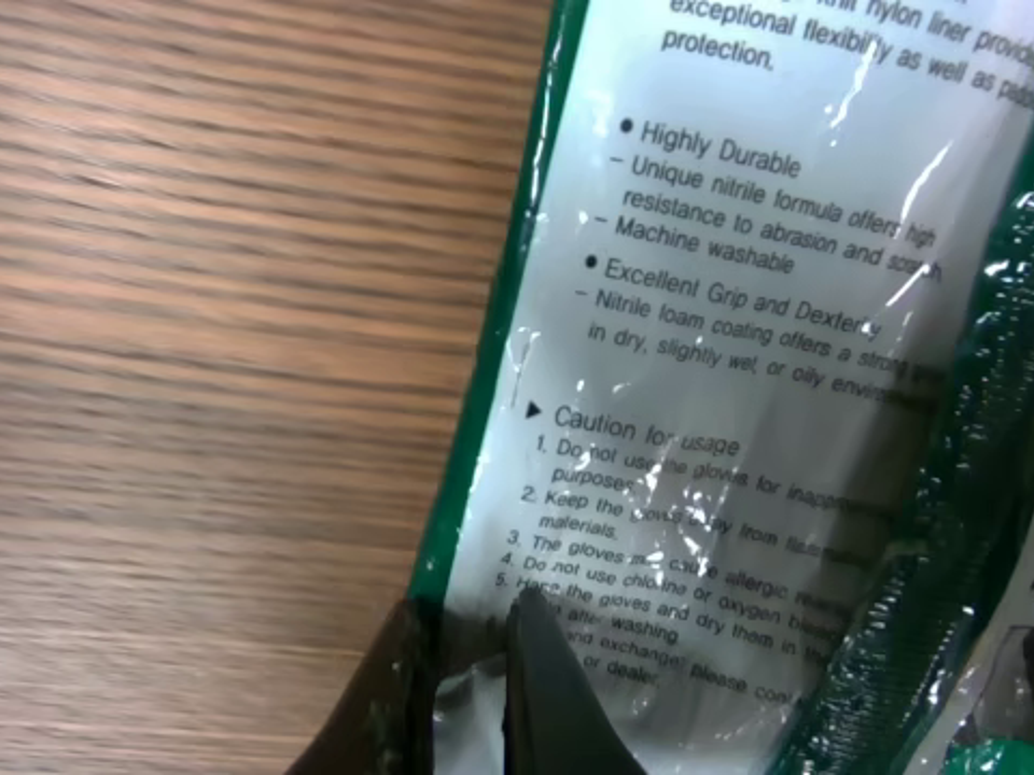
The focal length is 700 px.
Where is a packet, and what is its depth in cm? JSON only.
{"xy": [776, 149], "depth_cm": 8.4}
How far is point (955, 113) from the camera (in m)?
0.084
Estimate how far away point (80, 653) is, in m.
0.100
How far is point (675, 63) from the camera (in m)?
0.082
